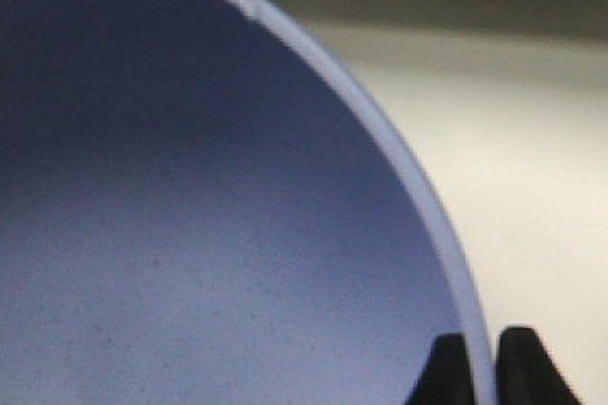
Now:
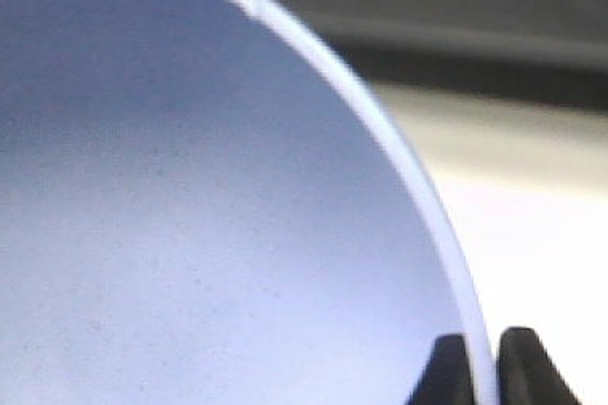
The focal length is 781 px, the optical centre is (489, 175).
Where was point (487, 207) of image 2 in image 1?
out of view
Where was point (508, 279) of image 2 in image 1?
out of view
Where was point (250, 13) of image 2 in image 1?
on the gripper
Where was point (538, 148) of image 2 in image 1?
out of view
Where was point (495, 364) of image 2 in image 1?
on the gripper
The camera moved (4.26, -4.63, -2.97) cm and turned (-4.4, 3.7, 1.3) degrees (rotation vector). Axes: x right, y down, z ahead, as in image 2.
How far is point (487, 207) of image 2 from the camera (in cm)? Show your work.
Same point in image 1: out of view, so can't triangulate
Depth ≈ 38.0 cm
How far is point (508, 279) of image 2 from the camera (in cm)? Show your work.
Same point in image 1: out of view, so can't triangulate
Depth ≈ 38.2 cm
